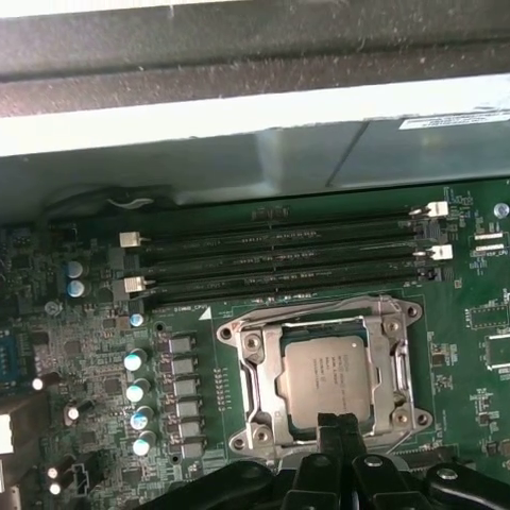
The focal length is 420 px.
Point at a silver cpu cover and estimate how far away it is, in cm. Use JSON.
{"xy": [309, 363], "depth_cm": 20.3}
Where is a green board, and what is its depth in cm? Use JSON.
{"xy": [497, 323], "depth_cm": 21.7}
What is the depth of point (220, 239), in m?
0.205
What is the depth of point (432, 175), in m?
0.200
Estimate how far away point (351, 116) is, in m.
0.062
